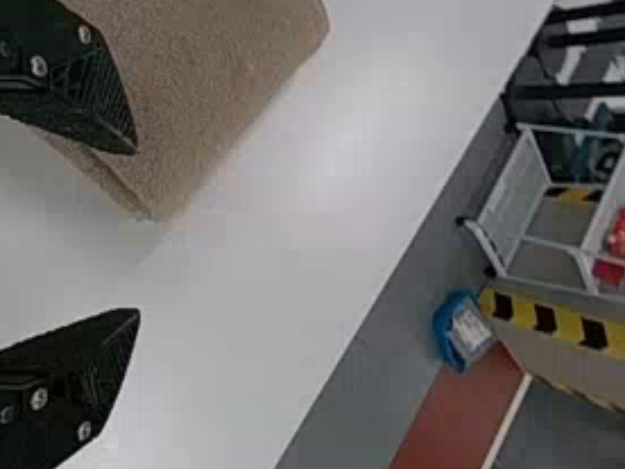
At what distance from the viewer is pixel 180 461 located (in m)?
0.372

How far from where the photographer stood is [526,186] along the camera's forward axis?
220.7cm

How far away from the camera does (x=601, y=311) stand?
1.895m

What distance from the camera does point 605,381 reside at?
2.140 meters

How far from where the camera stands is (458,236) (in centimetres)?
205.8

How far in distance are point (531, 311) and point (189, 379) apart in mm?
2019

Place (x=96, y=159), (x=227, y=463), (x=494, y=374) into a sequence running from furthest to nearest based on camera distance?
1. (x=494, y=374)
2. (x=227, y=463)
3. (x=96, y=159)

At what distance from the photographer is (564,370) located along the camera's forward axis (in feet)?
7.563

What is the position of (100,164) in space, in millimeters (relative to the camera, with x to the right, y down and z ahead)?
(-117, -39, 270)

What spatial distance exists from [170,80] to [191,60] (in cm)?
1.8

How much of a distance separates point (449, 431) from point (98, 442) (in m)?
2.265

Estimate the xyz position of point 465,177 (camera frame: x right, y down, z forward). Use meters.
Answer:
(0.629, -0.234, 2.017)

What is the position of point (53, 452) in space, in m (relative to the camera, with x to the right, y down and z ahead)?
(-0.075, 0.063, 0.142)

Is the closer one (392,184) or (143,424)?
(143,424)

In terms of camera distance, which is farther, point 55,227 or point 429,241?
point 429,241

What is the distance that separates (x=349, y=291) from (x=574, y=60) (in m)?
2.528

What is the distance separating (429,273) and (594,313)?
659 mm

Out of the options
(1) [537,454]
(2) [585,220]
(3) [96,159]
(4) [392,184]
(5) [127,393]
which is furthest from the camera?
(1) [537,454]

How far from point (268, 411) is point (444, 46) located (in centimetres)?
38.9

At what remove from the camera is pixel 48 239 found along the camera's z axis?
0.946 ft

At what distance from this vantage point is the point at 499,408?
2608mm

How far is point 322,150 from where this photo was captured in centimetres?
41.2
